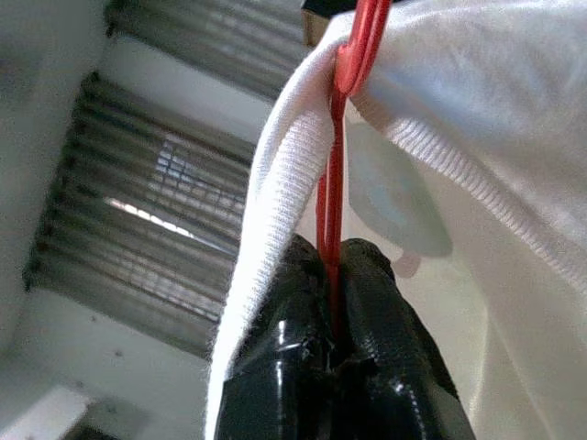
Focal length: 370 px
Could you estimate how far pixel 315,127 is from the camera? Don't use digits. seven centimetres
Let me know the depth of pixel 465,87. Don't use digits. eight centimetres
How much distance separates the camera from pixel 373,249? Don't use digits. eight centimetres
